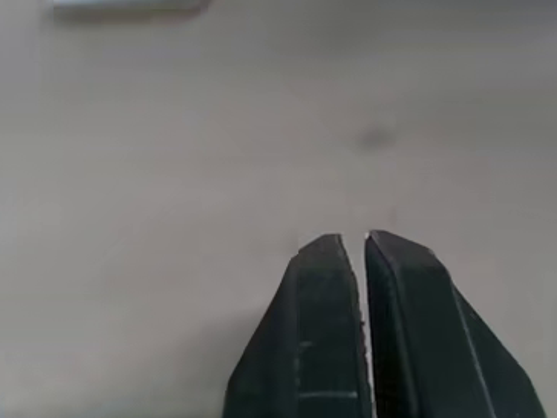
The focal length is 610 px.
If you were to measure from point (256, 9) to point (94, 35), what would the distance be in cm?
5.1

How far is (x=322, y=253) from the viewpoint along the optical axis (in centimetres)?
8.4

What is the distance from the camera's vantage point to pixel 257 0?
194 mm

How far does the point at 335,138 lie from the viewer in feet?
0.51

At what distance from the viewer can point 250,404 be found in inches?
2.48

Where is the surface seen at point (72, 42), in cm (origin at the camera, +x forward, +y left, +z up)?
(18.8, 6.3, 5.1)

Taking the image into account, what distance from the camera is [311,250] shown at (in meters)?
0.09

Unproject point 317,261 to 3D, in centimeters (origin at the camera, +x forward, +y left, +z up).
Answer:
(8.1, -0.5, -0.7)

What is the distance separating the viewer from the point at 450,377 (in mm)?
62

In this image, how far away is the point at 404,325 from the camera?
0.223ft

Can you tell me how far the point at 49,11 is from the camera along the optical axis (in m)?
0.20

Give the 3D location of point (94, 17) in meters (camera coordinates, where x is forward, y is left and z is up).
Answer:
(0.195, 0.058, 0.061)

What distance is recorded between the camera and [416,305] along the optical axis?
71mm
